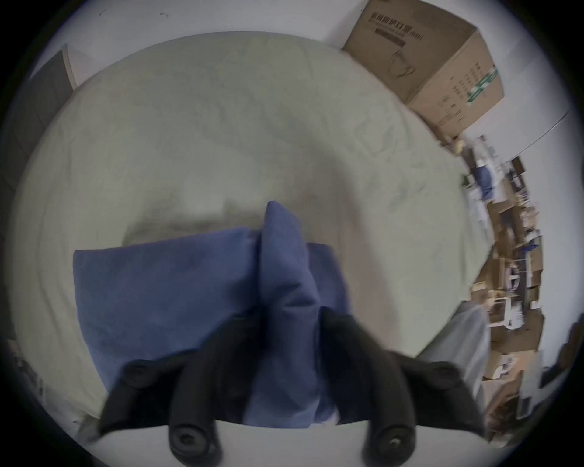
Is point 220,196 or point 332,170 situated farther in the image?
point 332,170

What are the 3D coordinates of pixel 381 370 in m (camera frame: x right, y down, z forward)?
(0.034, 0.052, 0.047)

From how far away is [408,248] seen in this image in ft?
0.681

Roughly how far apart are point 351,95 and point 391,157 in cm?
18.4

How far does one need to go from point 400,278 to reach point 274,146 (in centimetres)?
22.5

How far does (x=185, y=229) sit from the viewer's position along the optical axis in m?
0.135

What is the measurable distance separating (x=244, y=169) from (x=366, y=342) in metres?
0.176

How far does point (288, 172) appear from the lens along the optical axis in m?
0.180

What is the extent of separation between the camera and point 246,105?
0.197m

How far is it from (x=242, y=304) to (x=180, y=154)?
0.549 feet

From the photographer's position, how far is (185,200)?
5.58 inches

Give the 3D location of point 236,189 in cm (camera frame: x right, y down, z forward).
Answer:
(-5.4, -4.3, 15.9)

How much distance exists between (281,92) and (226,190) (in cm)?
21.1

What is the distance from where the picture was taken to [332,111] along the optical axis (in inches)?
9.56

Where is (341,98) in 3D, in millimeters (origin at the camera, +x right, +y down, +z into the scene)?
(98, -273, 269)

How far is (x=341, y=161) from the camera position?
208 millimetres

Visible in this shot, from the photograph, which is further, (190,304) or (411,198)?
(411,198)

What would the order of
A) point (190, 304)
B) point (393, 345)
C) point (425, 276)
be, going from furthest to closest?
1. point (425, 276)
2. point (393, 345)
3. point (190, 304)

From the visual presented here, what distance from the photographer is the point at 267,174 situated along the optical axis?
0.172 meters

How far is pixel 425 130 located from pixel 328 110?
0.431 metres

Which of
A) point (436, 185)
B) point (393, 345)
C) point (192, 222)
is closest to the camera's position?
point (192, 222)

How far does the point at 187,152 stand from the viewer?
15.5cm
